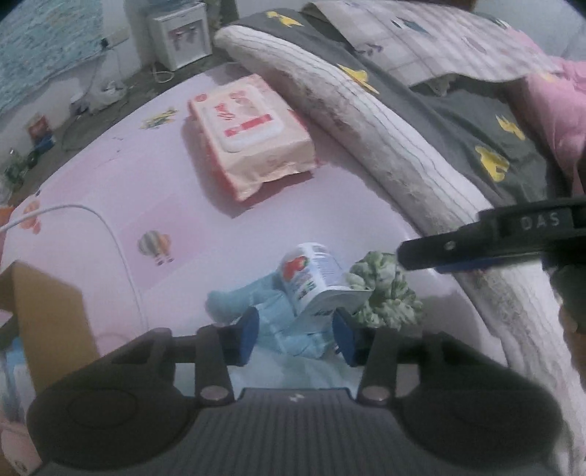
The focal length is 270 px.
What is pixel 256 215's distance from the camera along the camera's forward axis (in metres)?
0.30

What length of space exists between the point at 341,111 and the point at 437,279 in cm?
21.0

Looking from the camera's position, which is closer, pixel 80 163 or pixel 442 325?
pixel 442 325

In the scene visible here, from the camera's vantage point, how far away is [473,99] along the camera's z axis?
0.35 meters

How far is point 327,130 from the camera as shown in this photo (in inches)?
12.57

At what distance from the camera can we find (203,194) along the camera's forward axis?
0.31 m

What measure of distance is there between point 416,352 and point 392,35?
0.48 m

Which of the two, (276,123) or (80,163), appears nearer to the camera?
(276,123)

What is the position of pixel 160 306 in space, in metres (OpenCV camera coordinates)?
(-0.143, 0.057, 0.264)

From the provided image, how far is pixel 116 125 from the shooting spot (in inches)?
14.37

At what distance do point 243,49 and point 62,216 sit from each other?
1.226 feet

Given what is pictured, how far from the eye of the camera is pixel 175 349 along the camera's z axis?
3.32 inches

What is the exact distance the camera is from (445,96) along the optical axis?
1.123 ft

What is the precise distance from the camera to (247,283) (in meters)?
0.27

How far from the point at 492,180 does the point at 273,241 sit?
0.935ft

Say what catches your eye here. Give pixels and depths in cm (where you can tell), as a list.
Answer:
- white pouch (316,282)
- grey cover (475,121): 32.8 cm
- light blue cloth (234,305): 25.2 cm
- green-and-white scrunchie (386,297)
- cardboard box (47,318)
- pink bed sheet (110,175): 32.5 cm

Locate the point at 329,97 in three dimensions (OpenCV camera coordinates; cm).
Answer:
(3.8, -17.6, 27.5)

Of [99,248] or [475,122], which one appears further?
[475,122]
